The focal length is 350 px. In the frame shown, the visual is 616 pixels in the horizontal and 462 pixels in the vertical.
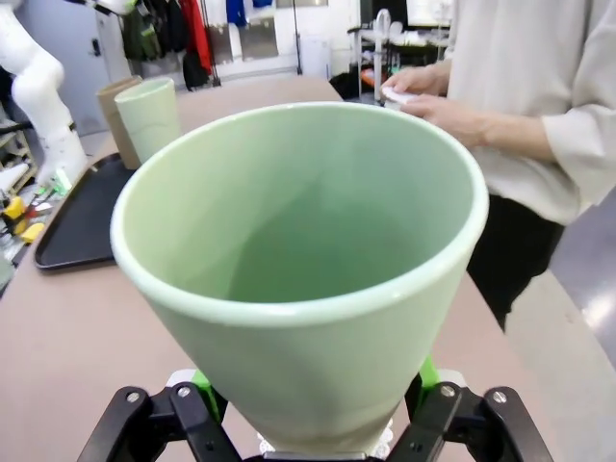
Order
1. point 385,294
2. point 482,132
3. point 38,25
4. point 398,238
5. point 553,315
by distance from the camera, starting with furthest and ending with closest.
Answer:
point 38,25 → point 553,315 → point 482,132 → point 398,238 → point 385,294

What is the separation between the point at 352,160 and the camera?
0.365 ft

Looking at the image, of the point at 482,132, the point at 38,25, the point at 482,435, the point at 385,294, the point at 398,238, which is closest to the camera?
the point at 385,294

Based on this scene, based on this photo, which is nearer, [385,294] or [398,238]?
[385,294]

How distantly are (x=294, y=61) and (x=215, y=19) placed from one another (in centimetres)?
95.3

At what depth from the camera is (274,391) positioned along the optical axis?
71 millimetres

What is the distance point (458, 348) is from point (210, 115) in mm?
760

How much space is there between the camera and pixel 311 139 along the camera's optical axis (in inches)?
4.39

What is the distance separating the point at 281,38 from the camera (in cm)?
323.4

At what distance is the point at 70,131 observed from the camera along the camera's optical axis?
2.466 ft

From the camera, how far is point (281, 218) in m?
0.126

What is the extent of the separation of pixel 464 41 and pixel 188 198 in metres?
0.574

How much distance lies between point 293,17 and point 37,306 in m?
3.637

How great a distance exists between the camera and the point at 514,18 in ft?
1.157

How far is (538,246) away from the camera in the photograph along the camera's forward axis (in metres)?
0.480

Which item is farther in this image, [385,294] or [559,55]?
[559,55]

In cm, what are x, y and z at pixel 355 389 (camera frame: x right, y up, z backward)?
(1.3, -3.2, -7.1)

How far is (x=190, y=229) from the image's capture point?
10.5cm

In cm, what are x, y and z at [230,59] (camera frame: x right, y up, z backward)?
(-70.5, 191.6, -329.7)

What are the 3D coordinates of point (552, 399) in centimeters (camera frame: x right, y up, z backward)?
(87.4, -54.1, -88.4)

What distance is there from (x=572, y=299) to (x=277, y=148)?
1627 millimetres
